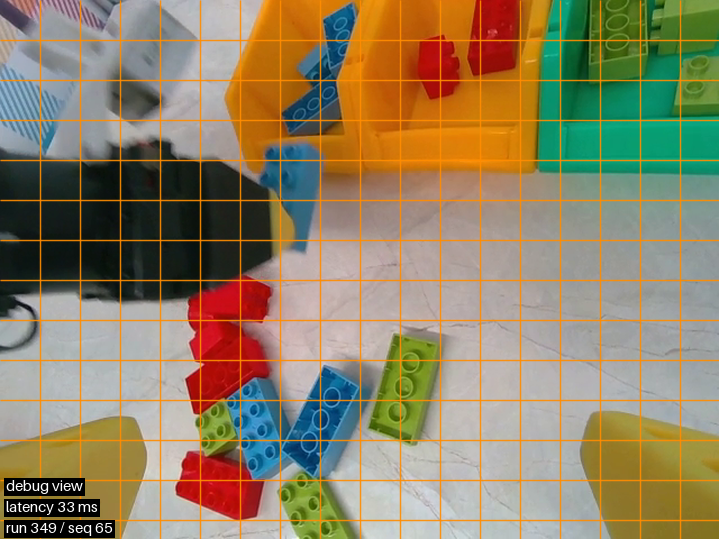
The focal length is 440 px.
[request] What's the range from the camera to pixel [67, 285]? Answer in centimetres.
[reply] 17.4 cm.
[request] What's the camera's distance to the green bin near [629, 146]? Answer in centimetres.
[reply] 23.7 cm.
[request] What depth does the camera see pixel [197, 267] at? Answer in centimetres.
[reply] 19.5 cm.
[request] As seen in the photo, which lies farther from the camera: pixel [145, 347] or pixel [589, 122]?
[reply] Pixel [145, 347].
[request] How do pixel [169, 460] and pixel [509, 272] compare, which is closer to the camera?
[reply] Pixel [509, 272].
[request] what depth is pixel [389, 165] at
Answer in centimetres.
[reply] 31.7 cm.
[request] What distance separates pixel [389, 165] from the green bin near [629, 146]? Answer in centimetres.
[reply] 14.8 cm.
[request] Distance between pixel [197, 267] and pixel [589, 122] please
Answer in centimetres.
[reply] 22.1 cm.
